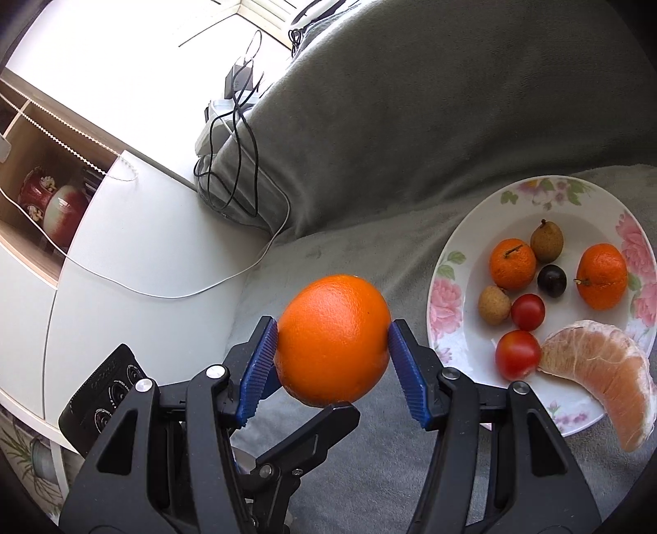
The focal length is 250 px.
The straight-line distance between the spot at pixel (119,189) and the white cabinet @ (136,255) is 0.138 meters.
Taking depth into account, the grey backrest @ (411,123) and the floral plate @ (448,296) are 0.153 meters apart.
From the viewpoint of this photo, the spot at pixel (391,416) is 0.181 meters away.
In camera coordinates, the grey backrest @ (411,123) has a depth of 0.197 meters.
Ranking the white cabinet @ (136,255) and the spot at pixel (484,419) by depth, the farther comes out as the white cabinet @ (136,255).
